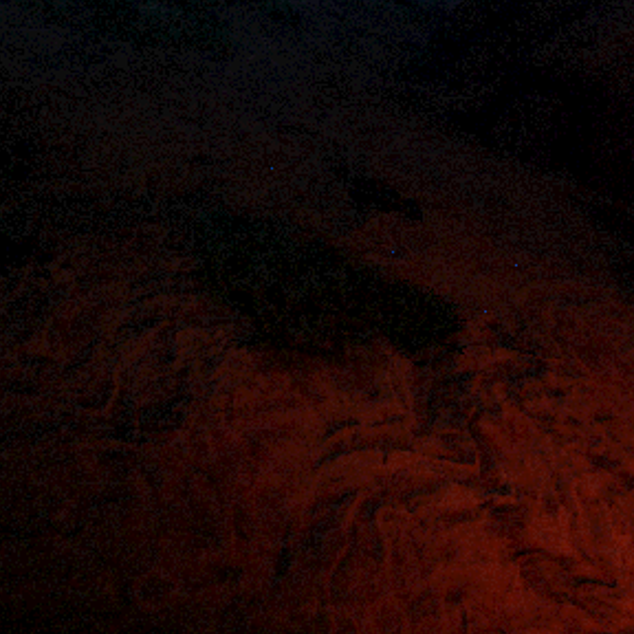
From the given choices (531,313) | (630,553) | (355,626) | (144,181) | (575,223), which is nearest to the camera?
(355,626)

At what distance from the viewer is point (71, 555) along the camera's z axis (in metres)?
2.90

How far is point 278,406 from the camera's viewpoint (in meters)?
3.90

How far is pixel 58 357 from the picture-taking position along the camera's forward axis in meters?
3.59

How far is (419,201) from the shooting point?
249 inches

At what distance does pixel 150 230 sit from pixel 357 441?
1961 mm

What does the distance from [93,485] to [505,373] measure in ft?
9.09

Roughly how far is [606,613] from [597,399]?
62.5 inches

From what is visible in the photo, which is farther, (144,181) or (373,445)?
(144,181)

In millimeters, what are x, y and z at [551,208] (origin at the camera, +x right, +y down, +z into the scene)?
(2213, -1101, 7065)

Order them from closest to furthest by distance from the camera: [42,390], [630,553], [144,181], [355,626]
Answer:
[355,626]
[42,390]
[630,553]
[144,181]

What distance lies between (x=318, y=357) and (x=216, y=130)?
2.74 meters

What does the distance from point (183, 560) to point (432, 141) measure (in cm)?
554

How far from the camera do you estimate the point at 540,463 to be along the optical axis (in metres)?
4.28

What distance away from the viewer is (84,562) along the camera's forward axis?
9.52ft

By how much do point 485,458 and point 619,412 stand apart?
4.03ft

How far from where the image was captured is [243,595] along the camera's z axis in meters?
3.06

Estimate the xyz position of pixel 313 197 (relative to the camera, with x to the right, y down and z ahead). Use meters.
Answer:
(-0.05, -1.01, 5.77)

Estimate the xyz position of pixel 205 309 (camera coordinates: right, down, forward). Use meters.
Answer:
(-0.69, -0.06, 4.26)

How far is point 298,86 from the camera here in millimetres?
7503

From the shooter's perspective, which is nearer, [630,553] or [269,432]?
[269,432]

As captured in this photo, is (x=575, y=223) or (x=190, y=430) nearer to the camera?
(x=190, y=430)

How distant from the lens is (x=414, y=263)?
5.45m
